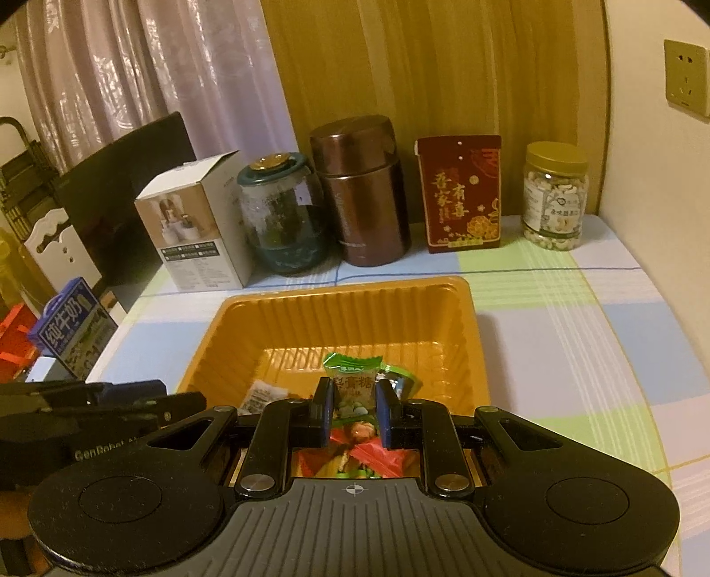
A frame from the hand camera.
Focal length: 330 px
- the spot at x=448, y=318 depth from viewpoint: 31.6cm
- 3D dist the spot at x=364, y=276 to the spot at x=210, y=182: 24.8cm
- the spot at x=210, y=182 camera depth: 39.1cm
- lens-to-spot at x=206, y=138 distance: 123.6cm
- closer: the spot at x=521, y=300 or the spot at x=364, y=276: the spot at x=521, y=300
